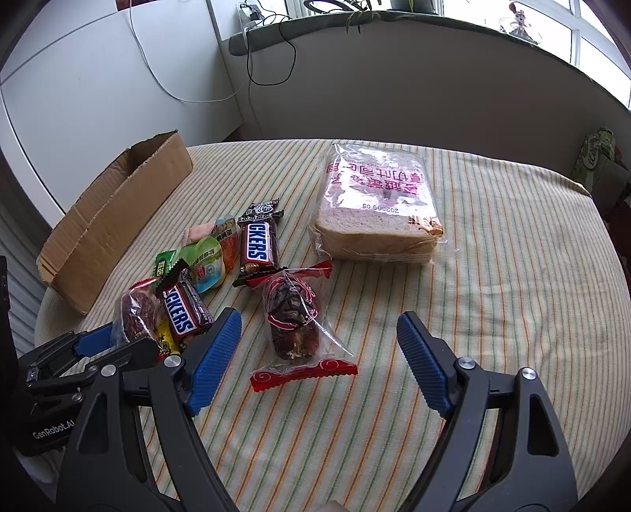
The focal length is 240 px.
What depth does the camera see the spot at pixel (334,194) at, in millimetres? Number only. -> 161
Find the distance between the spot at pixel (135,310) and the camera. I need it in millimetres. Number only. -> 137
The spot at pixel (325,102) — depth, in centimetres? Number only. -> 58.9
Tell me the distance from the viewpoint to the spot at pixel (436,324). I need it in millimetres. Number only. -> 133
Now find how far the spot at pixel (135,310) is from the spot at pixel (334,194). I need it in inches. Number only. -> 6.6
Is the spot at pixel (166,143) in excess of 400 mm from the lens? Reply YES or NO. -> NO
